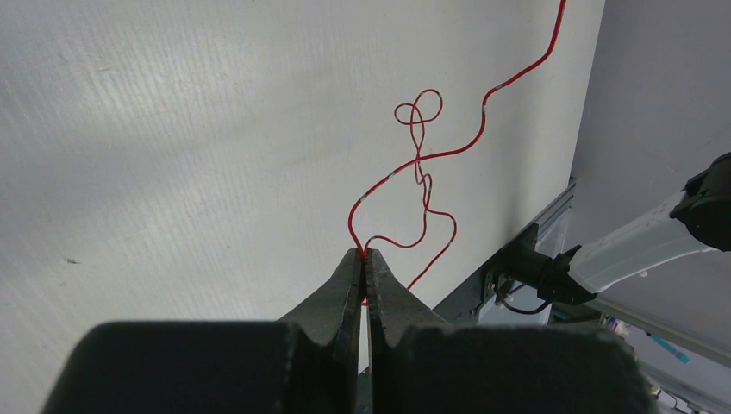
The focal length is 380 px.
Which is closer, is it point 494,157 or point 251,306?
point 251,306

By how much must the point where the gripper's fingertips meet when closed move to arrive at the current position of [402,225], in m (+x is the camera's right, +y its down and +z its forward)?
(0.035, -0.003, 0.255)

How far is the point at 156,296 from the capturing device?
0.778 ft

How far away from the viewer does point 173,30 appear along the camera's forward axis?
19.8cm

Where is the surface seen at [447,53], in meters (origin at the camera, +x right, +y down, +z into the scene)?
(0.076, -0.156, 0.368)

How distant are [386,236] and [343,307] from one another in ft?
1.00

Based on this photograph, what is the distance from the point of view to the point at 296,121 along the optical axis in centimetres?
27.0

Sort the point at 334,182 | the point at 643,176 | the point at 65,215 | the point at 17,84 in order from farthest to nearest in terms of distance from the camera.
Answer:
the point at 643,176, the point at 334,182, the point at 65,215, the point at 17,84

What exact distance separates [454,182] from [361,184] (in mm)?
159

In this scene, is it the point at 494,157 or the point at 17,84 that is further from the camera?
the point at 494,157

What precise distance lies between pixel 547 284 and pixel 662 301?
422 mm

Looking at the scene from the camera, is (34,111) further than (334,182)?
No

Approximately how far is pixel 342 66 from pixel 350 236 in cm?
14.9

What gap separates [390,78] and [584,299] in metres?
0.47

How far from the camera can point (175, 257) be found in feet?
0.78

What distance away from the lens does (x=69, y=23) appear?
0.17m

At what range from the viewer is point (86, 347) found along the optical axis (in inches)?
1.28

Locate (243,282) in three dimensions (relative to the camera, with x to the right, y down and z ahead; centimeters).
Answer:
(-9.6, 5.4, 28.1)

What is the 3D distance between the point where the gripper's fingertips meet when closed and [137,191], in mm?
147

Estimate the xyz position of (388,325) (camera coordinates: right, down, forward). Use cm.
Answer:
(0.3, 2.2, 7.3)

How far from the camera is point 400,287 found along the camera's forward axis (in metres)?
0.10

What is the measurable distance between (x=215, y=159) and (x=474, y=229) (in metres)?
0.39

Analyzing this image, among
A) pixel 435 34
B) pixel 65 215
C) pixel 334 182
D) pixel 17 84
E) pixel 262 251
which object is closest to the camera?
pixel 17 84

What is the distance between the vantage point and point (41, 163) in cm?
17.7

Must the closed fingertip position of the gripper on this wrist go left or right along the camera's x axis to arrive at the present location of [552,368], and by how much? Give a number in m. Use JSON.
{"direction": "right", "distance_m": 0.017}

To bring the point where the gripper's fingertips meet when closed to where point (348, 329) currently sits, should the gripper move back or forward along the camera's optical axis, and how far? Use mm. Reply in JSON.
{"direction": "back", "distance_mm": 78}

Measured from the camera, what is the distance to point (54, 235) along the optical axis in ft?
0.62
